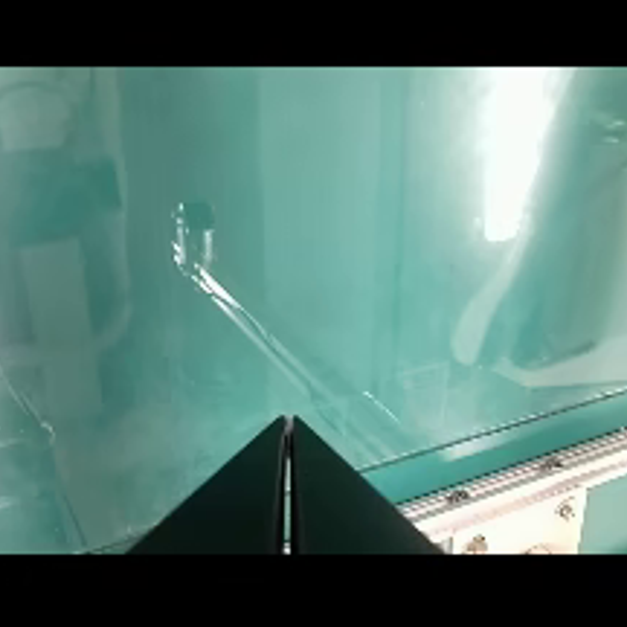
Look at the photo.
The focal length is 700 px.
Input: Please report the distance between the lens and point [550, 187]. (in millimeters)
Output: 366 mm
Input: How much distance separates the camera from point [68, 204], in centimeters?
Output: 26.7 cm
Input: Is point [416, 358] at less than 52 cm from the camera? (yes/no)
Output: yes
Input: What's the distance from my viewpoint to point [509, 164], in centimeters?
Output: 35.0 cm
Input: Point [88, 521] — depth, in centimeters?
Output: 31.9 cm
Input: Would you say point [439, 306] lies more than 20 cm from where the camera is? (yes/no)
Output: yes
